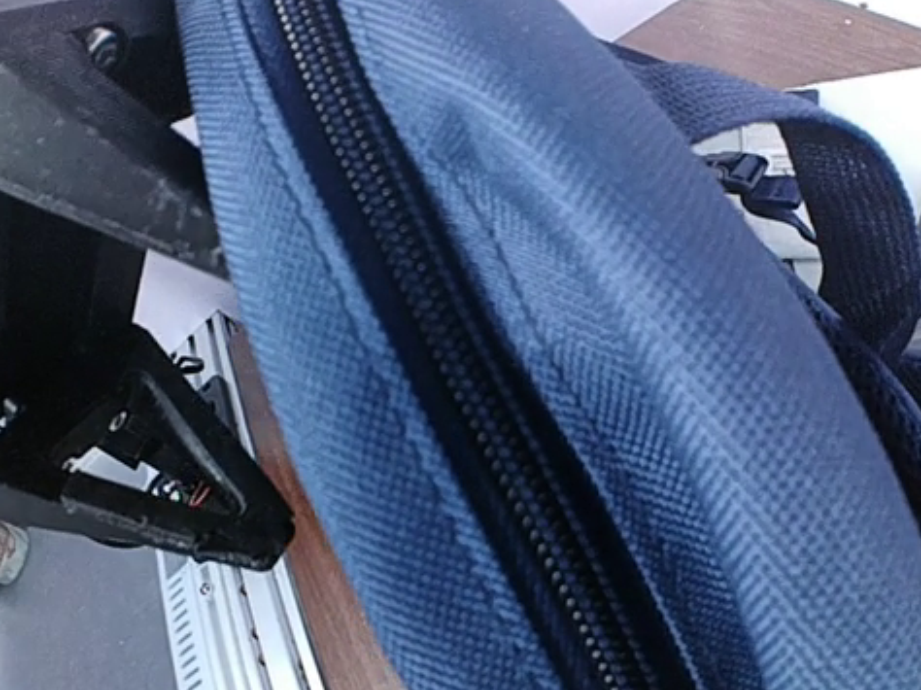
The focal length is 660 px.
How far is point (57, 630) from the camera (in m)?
0.580
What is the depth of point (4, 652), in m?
0.625
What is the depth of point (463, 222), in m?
0.065
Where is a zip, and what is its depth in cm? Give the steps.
Pixel: (583, 593)
Edges: (454, 461), (547, 414)
Span in the image = √((547 − 454)² + (461 − 414)²) = 104 px
Actual span ≈ 1.1 cm
Distance = focal length × actual span / span in the image = 660 × 1.1 / 104 = 7.0 cm
